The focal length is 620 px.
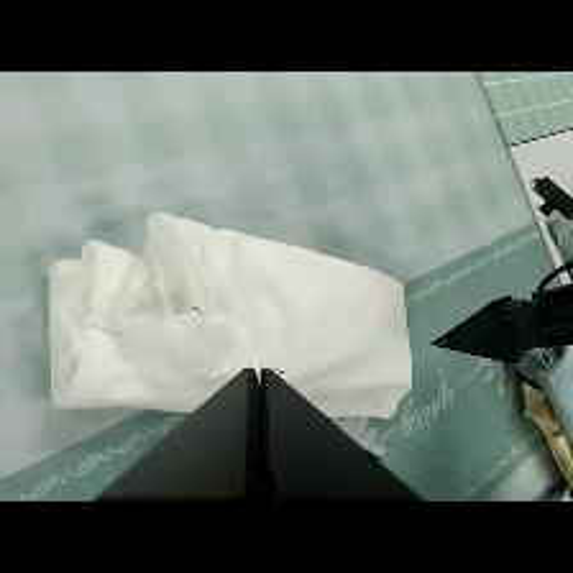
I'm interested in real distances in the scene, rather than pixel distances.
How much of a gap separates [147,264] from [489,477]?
1.539ft

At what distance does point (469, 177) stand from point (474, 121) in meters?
0.095

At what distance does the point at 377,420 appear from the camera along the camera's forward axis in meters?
0.629

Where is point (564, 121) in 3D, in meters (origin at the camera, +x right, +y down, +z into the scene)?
(0.485, -0.286, 1.004)

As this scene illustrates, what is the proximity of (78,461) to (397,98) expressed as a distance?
572 mm

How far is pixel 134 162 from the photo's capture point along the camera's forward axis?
53.4 cm

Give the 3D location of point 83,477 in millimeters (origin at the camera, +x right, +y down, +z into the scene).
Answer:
(-135, 133, 452)

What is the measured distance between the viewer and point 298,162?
644 millimetres

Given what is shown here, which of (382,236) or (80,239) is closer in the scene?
(80,239)

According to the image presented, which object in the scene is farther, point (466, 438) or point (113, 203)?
point (466, 438)

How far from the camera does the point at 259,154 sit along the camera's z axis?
0.617 m

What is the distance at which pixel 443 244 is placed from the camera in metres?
0.752

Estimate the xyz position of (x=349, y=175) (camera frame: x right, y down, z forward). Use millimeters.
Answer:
(92, -135, 684)

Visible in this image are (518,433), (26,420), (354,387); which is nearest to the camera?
(26,420)

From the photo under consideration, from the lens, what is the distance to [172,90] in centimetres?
57.8

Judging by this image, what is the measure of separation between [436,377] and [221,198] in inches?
12.55

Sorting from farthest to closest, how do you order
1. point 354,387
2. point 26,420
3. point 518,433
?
point 518,433 > point 354,387 > point 26,420

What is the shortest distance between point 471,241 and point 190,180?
15.83 inches

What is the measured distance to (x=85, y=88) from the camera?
526mm

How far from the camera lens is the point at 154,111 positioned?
0.560m

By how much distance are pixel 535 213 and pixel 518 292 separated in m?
0.148

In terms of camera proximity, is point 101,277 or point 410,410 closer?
point 101,277

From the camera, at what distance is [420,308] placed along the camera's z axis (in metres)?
0.704
